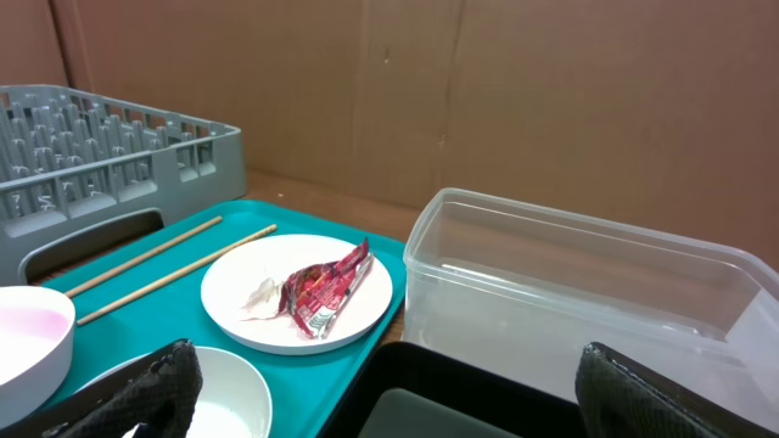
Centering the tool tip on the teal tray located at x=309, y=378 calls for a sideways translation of 62 mm left.
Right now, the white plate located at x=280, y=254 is 388 mm from the gripper tips.
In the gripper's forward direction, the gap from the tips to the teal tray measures 163 mm.
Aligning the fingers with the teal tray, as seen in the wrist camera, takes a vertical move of 181 mm down.
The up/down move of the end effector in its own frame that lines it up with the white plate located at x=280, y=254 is 161 mm down.
